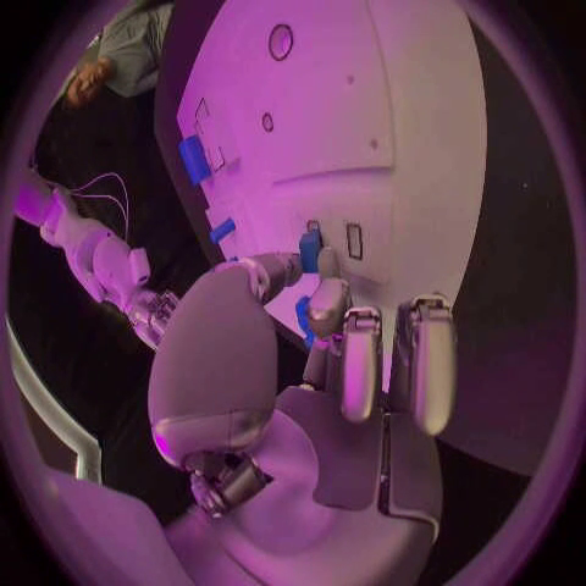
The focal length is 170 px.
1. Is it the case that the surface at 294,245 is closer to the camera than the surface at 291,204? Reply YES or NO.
NO.
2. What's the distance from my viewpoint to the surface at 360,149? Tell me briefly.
The depth of the surface at 360,149 is 7.7 centimetres.
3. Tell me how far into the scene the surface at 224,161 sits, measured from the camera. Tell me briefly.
The surface at 224,161 lies at roughly 14.6 centimetres from the camera.
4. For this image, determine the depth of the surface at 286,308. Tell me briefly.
The estimated depth of the surface at 286,308 from the camera is 27.8 centimetres.
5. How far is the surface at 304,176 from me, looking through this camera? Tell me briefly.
The surface at 304,176 is at a depth of 11.8 centimetres.
